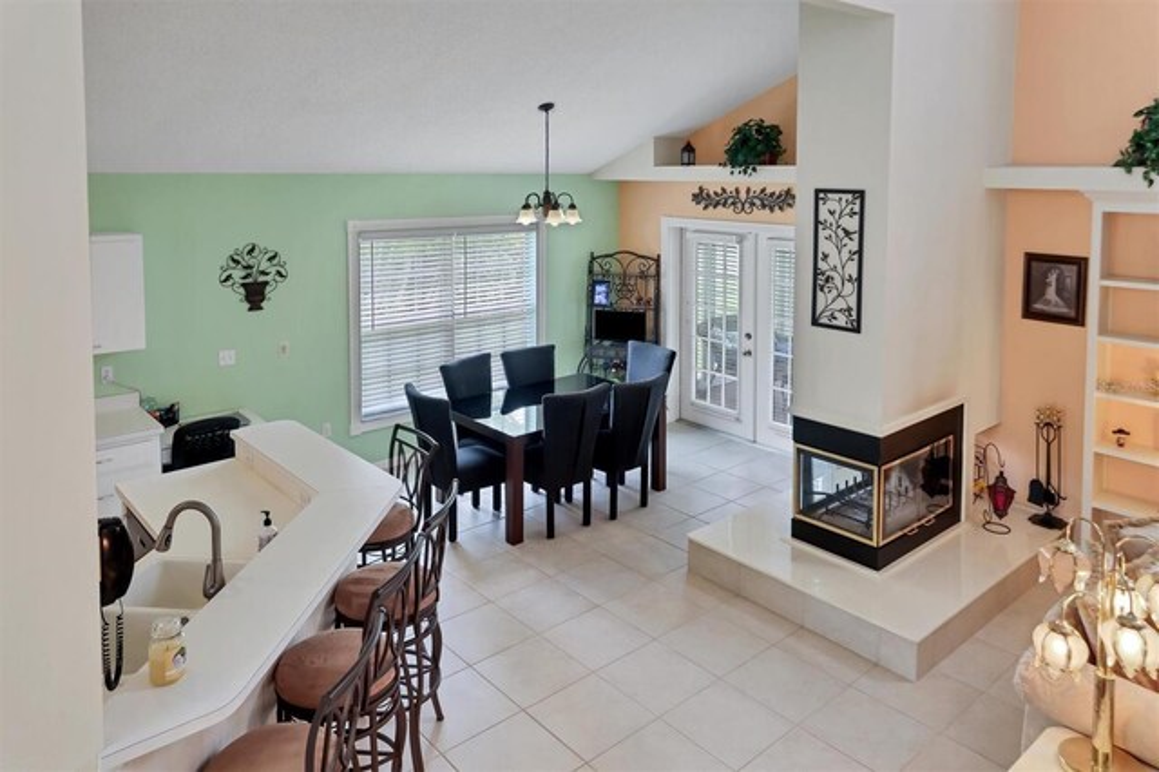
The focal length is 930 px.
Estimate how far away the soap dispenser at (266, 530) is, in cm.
342.7
